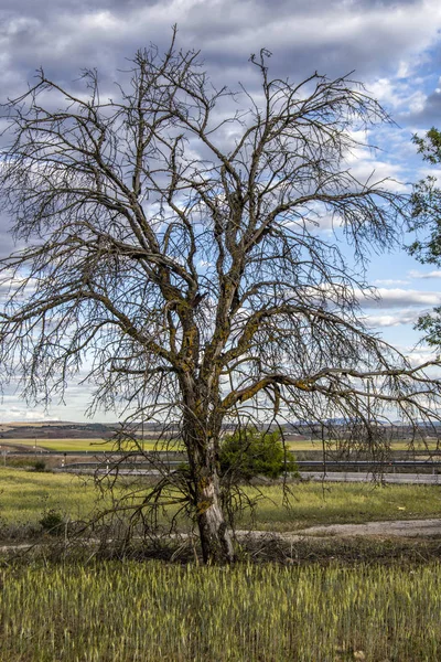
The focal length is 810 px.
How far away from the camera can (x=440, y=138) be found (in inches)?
741

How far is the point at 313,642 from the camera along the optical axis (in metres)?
6.92

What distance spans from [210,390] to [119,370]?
5.26ft

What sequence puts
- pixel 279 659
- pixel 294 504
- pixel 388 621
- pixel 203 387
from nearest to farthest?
pixel 279 659 → pixel 388 621 → pixel 203 387 → pixel 294 504

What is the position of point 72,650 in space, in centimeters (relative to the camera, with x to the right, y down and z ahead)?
(-127, 274, 693)

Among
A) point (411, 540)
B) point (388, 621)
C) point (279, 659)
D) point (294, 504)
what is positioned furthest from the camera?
point (294, 504)

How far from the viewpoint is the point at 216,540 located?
1057 cm

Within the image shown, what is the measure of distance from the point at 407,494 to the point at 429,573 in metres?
19.6

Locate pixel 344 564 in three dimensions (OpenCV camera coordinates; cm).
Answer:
(181, 340, 1177)

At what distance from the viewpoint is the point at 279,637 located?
7031 millimetres

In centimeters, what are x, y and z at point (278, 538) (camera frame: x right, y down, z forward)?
(97, 350, 1360)

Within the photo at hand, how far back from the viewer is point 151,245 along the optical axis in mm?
11391

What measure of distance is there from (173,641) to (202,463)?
380 cm

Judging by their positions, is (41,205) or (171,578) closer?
(171,578)

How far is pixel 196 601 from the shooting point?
323 inches

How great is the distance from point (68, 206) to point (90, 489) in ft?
71.4

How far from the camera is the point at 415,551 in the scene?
43.3 feet

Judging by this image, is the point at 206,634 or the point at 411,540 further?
the point at 411,540

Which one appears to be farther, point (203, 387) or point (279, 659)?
point (203, 387)

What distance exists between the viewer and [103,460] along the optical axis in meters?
10.0

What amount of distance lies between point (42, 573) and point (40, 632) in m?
2.59

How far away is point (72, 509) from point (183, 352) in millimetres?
14233

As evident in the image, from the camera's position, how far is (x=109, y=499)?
87.6ft
